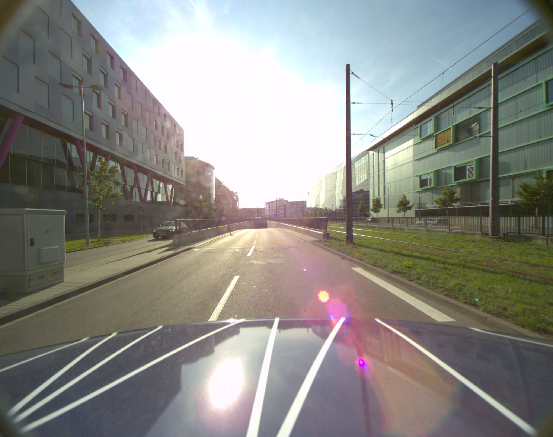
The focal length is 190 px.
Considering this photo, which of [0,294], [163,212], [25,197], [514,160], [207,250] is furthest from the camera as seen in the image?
[163,212]

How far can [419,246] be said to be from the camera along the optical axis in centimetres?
983

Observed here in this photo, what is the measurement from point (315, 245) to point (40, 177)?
3005 centimetres

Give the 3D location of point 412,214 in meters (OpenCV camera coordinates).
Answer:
(31.74, -1.44, 45.80)

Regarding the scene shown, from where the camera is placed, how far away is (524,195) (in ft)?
71.1

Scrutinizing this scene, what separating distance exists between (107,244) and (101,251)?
3.40 metres

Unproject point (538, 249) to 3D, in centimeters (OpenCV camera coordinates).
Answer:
(1125, 125, 838)

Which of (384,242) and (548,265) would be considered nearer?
(548,265)

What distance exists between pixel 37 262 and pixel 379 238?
51.8 feet

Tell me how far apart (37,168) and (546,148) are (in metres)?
58.9

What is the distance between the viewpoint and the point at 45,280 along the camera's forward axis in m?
4.46

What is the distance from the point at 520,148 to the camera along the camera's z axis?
1038 inches

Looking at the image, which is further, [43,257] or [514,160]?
[514,160]

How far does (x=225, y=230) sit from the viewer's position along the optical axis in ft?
88.0

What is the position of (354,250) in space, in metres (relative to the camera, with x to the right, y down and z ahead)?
(3.55, 1.36, 8.92)

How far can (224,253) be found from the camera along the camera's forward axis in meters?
9.94

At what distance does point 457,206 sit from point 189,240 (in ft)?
146

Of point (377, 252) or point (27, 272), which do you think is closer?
point (27, 272)

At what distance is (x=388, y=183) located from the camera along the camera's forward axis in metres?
54.0

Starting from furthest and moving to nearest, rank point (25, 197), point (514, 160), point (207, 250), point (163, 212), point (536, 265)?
point (163, 212) → point (514, 160) → point (25, 197) → point (207, 250) → point (536, 265)

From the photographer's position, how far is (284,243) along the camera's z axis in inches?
525

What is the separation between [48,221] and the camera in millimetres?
4455

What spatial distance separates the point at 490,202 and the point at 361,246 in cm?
803
